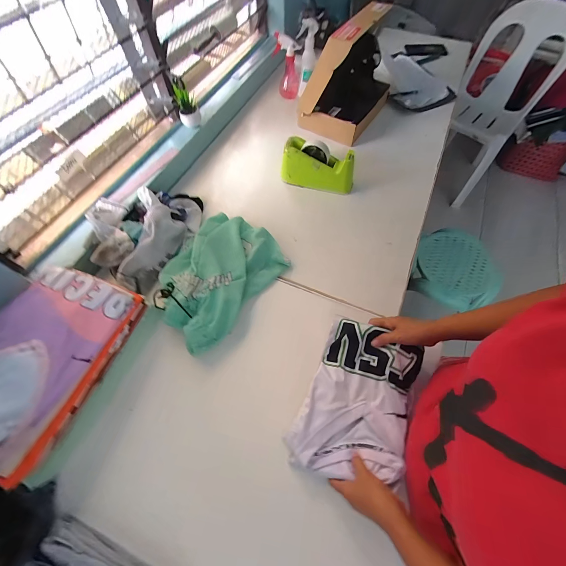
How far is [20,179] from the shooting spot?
581 mm

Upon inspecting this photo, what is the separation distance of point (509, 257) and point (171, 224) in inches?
81.70

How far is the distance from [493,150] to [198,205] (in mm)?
1426

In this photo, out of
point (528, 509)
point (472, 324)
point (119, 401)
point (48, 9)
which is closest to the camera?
point (528, 509)

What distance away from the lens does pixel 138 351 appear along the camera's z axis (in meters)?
0.633

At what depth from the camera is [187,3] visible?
109.0 centimetres

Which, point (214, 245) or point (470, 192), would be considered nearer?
point (214, 245)

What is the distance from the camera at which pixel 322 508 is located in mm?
653

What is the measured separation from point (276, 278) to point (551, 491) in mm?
532

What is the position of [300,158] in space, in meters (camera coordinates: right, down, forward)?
(0.046, -0.328, 0.735)

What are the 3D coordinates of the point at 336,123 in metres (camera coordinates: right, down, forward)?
(0.168, -0.500, 0.876)

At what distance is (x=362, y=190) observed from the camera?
812 mm

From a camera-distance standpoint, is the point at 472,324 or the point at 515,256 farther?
the point at 515,256

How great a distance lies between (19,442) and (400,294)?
72.9cm

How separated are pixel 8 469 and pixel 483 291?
3.980ft

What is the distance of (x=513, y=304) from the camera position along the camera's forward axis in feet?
1.364

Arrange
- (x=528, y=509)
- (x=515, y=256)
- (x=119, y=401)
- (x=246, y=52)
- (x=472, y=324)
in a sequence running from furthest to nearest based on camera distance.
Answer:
1. (x=515, y=256)
2. (x=246, y=52)
3. (x=119, y=401)
4. (x=472, y=324)
5. (x=528, y=509)

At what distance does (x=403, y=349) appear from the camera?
0.512m

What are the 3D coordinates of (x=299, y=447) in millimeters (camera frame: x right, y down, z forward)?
(28, 278, 472)

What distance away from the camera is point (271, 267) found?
661 millimetres

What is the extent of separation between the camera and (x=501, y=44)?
1.513 metres

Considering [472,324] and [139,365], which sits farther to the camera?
[139,365]

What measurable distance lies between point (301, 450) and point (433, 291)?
71.5 cm
